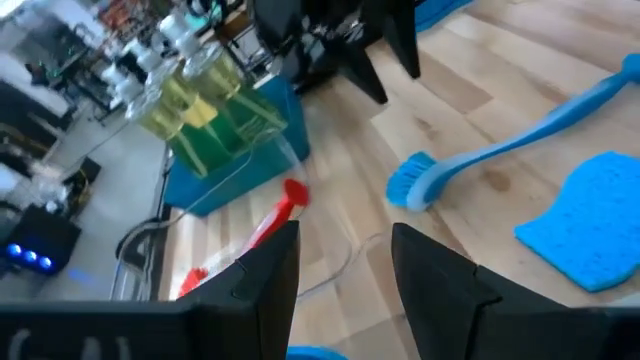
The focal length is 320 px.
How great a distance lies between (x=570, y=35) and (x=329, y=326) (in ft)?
1.44

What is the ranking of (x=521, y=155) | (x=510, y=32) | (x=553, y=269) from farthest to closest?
(x=510, y=32) > (x=521, y=155) > (x=553, y=269)

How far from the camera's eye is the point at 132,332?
0.04m

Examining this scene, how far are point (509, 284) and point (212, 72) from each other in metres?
0.44

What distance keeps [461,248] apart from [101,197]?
429.4 cm

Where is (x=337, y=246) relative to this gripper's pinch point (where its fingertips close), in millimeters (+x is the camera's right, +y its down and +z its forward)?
(7, 54, 265)

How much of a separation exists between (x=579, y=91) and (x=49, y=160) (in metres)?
5.45

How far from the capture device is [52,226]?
317.5 cm

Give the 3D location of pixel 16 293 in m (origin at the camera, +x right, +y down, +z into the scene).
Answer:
(-2.990, 1.076, 3.138)

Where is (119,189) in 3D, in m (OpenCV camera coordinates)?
(-2.228, 0.067, 3.529)

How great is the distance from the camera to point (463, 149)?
1.202 feet

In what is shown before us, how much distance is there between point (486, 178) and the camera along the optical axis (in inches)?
12.97

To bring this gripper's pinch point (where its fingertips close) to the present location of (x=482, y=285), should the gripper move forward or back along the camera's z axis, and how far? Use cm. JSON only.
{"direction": "back", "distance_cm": 4.5}

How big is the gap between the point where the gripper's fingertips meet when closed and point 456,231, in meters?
0.24

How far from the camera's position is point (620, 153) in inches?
10.91

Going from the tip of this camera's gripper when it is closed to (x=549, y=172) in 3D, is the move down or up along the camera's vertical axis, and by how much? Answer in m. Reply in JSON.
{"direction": "up", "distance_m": 0.029}

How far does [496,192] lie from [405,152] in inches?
4.92

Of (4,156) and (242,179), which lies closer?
(242,179)

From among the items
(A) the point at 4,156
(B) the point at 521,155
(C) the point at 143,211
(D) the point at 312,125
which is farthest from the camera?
(A) the point at 4,156

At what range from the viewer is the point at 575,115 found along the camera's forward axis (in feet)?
0.99

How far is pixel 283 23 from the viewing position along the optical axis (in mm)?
256

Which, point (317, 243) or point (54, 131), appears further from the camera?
point (54, 131)

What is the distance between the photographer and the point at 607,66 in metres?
0.34

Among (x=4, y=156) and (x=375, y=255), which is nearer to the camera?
(x=375, y=255)

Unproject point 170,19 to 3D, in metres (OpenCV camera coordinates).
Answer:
(-0.188, -0.203, 0.397)

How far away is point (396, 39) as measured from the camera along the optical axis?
0.907ft

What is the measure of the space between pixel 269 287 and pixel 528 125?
0.37 meters
